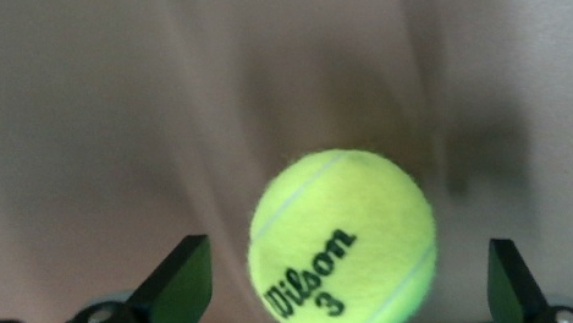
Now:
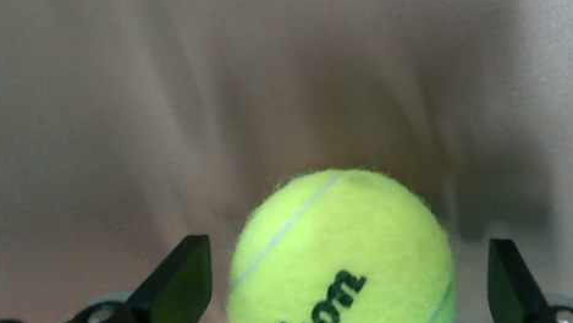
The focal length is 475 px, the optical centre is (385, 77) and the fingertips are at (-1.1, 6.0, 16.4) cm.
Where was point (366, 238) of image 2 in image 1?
[359, 205]
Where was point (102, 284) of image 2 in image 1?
[138, 248]
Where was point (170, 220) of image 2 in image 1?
[199, 190]
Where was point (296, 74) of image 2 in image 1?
[307, 64]
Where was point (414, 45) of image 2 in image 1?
[410, 35]
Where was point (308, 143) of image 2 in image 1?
[317, 123]
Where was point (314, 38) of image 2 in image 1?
[323, 32]
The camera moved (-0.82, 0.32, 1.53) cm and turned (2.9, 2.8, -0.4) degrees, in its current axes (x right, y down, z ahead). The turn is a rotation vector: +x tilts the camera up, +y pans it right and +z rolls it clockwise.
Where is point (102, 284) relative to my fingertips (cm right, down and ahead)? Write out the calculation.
Match in image 1: (138, 248)
Lens distortion: small
Corrected for the turn = (138, 248) rotated by (-2.9, -2.8, 0.4) degrees = (101, 279)
Shift in y = 279 - 284 = -5 px, too small to triangulate
Depth by eye ≈ 19.3 cm
Right of the camera ≈ -11.7 cm
Down from the camera ≈ 8.5 cm
From the fingertips = (right, down, depth) - fingertips = (-11.7, 8.5, 19.3) - (-1.1, 6.0, 16.4) = (-10.6, 2.5, 2.9) cm
Would the fingertips close on that exact spot? no
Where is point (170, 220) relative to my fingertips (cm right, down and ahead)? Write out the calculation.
Match in image 1: (199, 190)
Lens distortion: small
Corrected for the turn = (199, 190) rotated by (-2.9, -2.8, 0.4) degrees = (168, 217)
Shift in y = 217 - 220 = -3 px, too small to triangulate
Depth by eye ≈ 18.2 cm
Right of the camera = (x - centre x) · depth / focal length = (170 - 385) · 18.2 / 475 = -8.2 cm
Down from the camera = (y - centre y) · depth / focal length = (220 - 77) · 18.2 / 475 = 5.5 cm
From the fingertips = (right, down, depth) - fingertips = (-8.2, 5.5, 18.2) - (-1.1, 6.0, 16.4) = (-7.1, -0.5, 1.8) cm
Would the fingertips close on that exact spot? no
